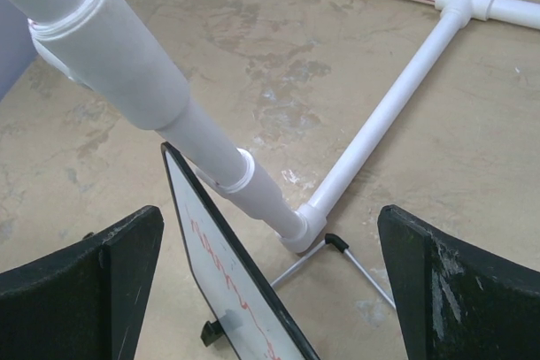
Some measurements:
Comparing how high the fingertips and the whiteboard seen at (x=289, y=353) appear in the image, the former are higher.
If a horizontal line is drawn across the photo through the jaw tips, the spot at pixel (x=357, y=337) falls below it.
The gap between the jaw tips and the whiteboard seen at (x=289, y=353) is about 7.9 centimeters.
